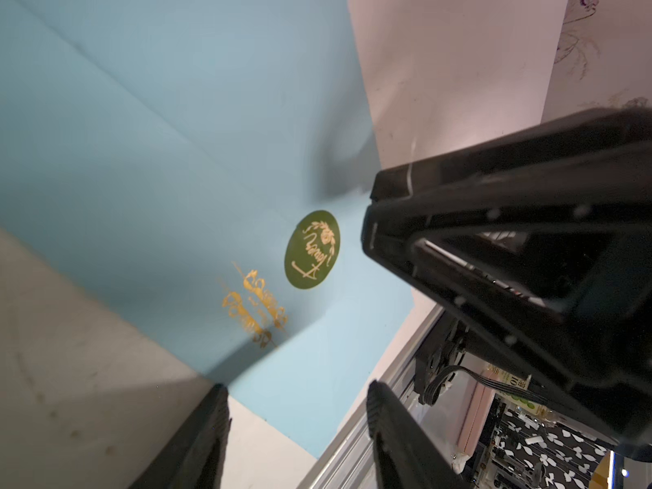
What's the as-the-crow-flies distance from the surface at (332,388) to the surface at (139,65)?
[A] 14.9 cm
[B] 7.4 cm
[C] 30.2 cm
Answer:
A
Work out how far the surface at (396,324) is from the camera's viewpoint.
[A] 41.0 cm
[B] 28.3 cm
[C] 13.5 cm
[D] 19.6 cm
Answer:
D
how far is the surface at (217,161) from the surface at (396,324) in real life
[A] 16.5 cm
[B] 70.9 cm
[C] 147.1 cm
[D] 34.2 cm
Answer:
A
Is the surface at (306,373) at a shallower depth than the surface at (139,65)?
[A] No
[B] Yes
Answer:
A
